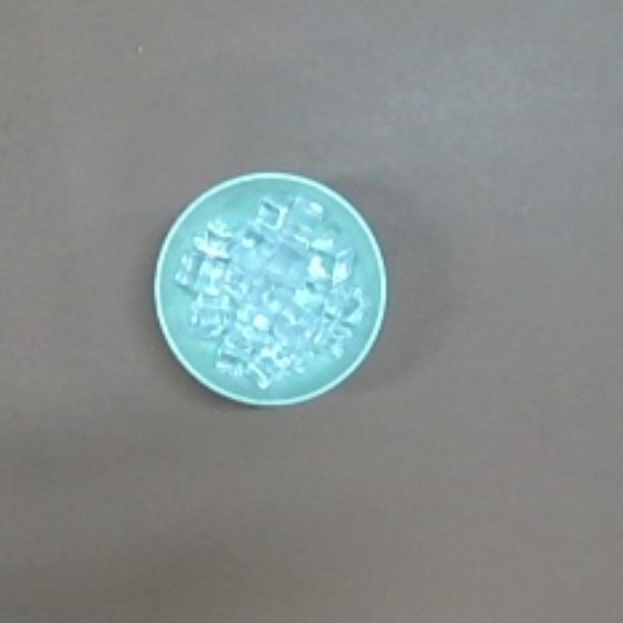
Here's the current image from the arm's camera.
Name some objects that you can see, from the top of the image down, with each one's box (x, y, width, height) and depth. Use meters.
1. clear ice cube: [285, 197, 40, 45]; 0.612 m
2. clear ice cube: [192, 218, 45, 43]; 0.615 m
3. clear ice cube: [232, 226, 45, 48]; 0.616 m
4. clear ice cube: [304, 234, 31, 51]; 0.617 m
5. clear ice cube: [264, 240, 42, 45]; 0.618 m
6. clear ice cube: [335, 288, 32, 39]; 0.620 m
7. clear ice cube: [189, 301, 43, 37]; 0.624 m
8. clear ice cube: [272, 306, 42, 45]; 0.625 m
9. clear ice cube: [216, 333, 37, 48]; 0.627 m

